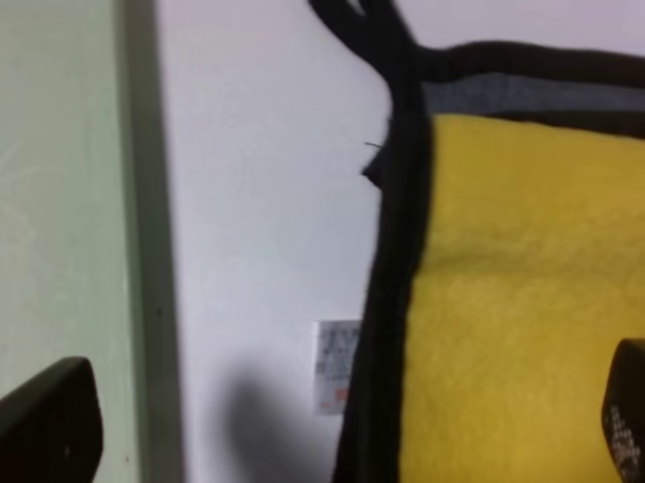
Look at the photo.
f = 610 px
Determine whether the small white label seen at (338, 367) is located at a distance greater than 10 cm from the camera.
Yes
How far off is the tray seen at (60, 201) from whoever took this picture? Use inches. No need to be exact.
8 in
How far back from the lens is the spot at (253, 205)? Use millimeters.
185 mm
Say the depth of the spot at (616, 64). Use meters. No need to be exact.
0.17 m
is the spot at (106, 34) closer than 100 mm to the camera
No
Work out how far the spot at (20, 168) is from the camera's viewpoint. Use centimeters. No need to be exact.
19 cm
